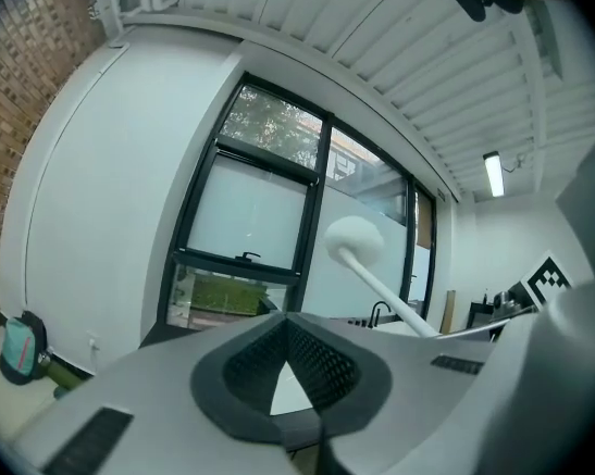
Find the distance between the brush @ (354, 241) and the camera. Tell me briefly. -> The brush @ (354, 241) sits about 0.31 m away.
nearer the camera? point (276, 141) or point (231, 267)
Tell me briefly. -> point (231, 267)
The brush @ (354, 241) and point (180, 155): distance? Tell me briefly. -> Estimated: 1.03 m.
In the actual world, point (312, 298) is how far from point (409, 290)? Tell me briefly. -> Looks like 1.82 m.
